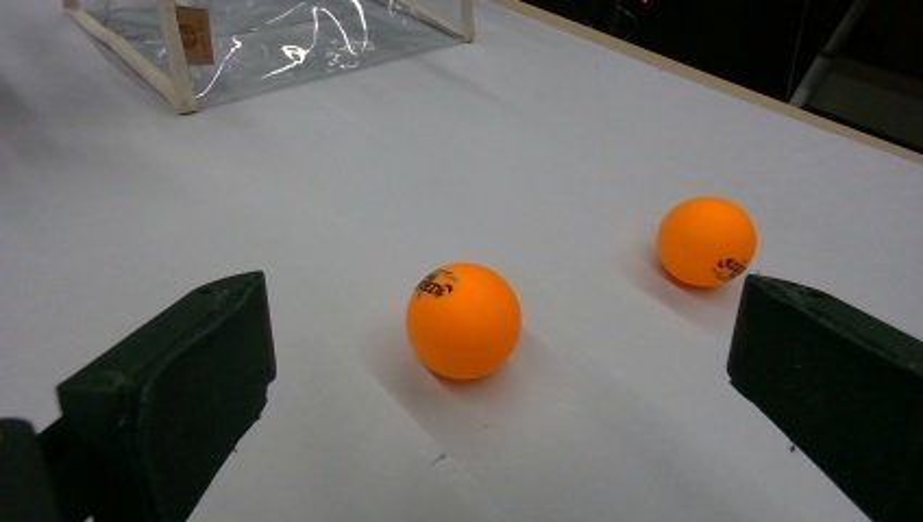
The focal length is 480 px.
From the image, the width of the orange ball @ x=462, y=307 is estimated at 1.5 in.
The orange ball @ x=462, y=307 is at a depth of 5.8 in.
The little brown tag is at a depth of 10.8 in.
